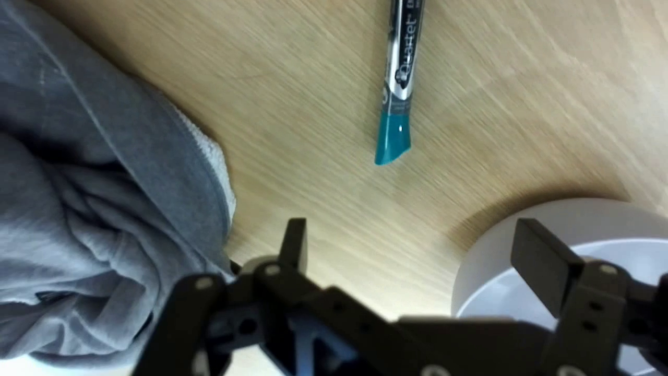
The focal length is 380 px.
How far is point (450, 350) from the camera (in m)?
0.086
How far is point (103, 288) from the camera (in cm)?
25.1
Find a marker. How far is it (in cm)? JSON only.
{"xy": [401, 78], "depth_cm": 19.8}
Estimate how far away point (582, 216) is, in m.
0.215
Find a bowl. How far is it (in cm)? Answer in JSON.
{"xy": [482, 255], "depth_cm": 24.8}
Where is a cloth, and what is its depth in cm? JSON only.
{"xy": [104, 209], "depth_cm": 22.1}
